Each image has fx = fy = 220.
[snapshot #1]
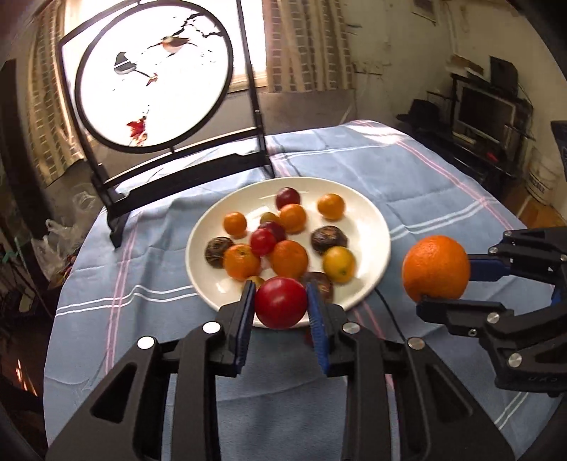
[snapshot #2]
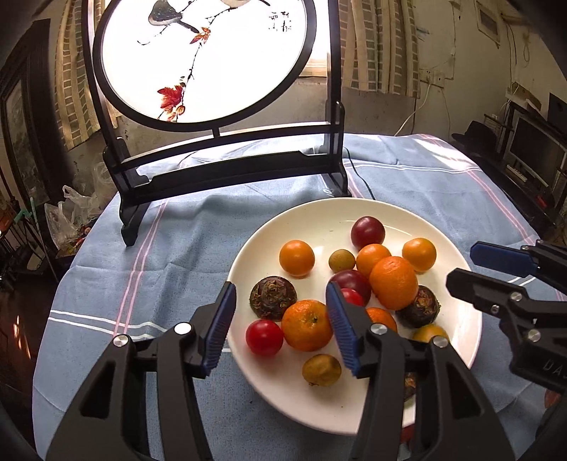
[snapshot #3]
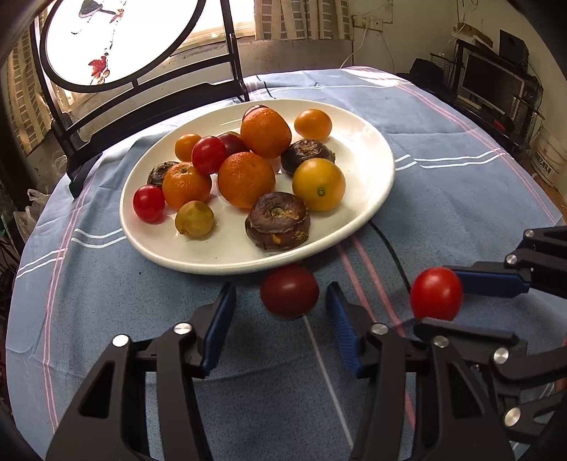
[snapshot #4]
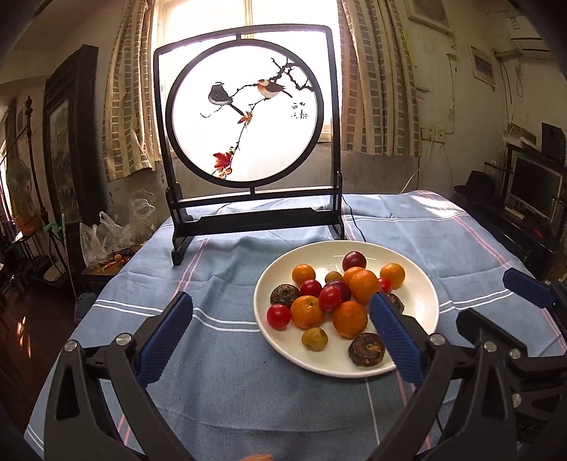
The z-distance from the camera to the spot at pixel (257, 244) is 45cm.
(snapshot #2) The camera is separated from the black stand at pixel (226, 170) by 31cm.
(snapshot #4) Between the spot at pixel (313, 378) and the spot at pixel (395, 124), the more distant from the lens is the spot at pixel (395, 124).
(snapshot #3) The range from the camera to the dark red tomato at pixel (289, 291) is 11cm.
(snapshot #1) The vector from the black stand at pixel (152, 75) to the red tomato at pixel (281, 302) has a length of 40cm.
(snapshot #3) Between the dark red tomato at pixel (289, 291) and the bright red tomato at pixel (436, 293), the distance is 7cm.
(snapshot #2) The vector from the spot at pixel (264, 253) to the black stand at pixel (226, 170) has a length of 16cm.
